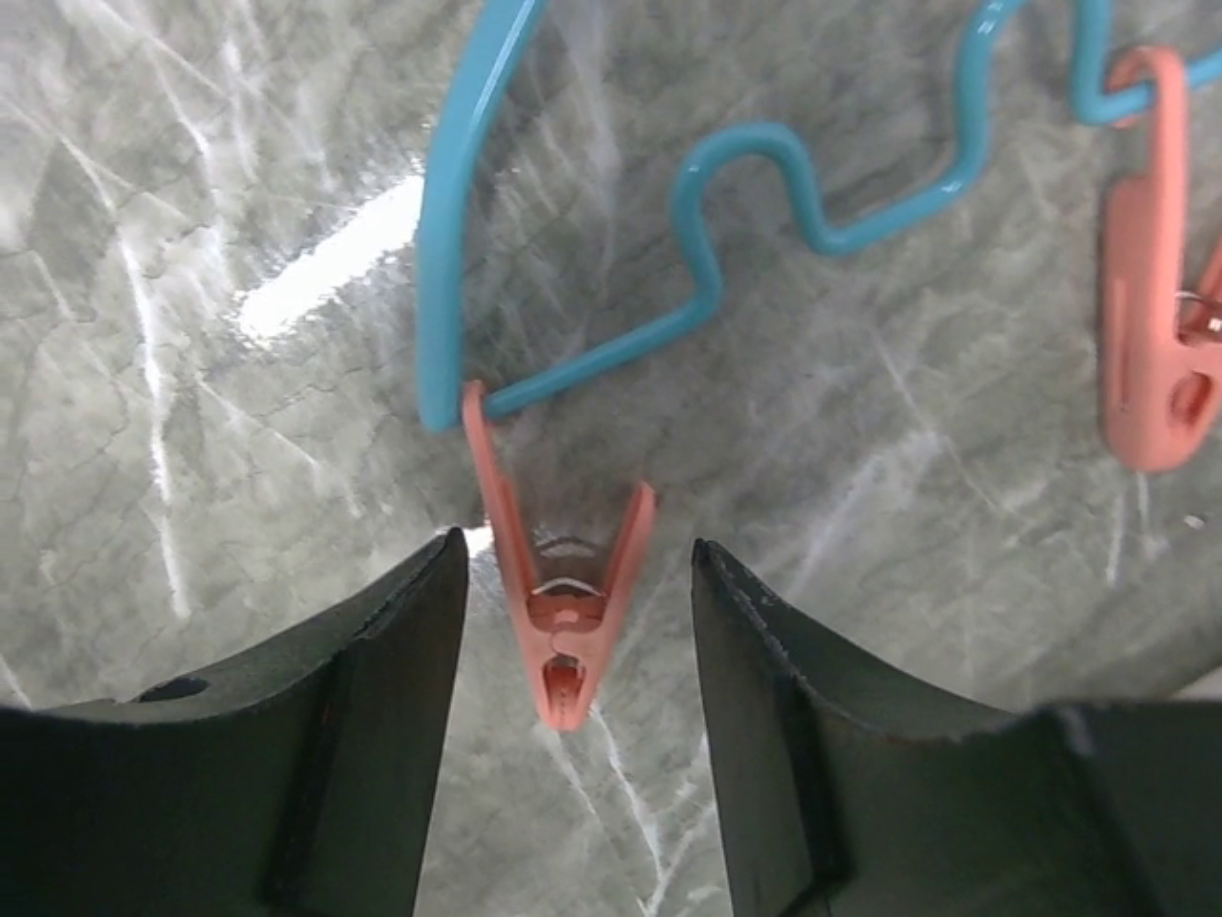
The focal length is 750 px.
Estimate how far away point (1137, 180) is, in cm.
12.9
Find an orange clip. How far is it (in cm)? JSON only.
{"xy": [1159, 354], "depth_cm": 13.7}
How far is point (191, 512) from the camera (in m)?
0.156
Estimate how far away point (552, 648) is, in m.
0.153
